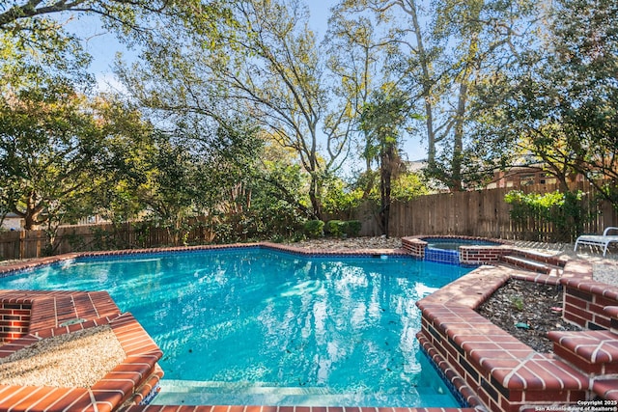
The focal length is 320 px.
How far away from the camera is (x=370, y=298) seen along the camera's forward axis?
204 inches

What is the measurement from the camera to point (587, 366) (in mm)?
1846

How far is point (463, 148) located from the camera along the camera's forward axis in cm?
987

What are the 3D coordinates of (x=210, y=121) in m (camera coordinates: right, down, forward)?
(-3.55, -3.08, 11.77)

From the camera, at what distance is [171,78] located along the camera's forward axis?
34.2 feet

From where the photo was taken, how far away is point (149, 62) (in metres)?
9.16

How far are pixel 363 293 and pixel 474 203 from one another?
6.64 m

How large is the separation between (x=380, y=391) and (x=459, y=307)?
118 cm

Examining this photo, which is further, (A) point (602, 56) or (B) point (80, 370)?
(A) point (602, 56)

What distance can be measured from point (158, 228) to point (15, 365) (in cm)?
978

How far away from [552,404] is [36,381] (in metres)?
3.18

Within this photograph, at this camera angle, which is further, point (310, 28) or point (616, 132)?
point (310, 28)

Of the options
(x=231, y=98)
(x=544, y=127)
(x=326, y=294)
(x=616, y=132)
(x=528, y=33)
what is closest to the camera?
(x=326, y=294)

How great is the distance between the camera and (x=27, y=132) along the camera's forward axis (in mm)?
8820

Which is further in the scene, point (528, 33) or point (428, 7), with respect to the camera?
point (428, 7)

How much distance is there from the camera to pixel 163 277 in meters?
7.07

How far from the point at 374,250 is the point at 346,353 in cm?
553

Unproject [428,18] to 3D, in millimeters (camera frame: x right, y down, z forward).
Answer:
(4500, -7069, 12258)

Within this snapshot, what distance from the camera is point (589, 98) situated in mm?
6734

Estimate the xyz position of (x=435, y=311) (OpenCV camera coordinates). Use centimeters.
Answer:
(120, 100, 308)

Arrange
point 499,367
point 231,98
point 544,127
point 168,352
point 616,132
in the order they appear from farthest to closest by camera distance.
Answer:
point 231,98, point 544,127, point 616,132, point 168,352, point 499,367

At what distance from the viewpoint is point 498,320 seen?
320 cm

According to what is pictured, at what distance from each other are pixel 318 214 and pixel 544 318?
32.1 feet
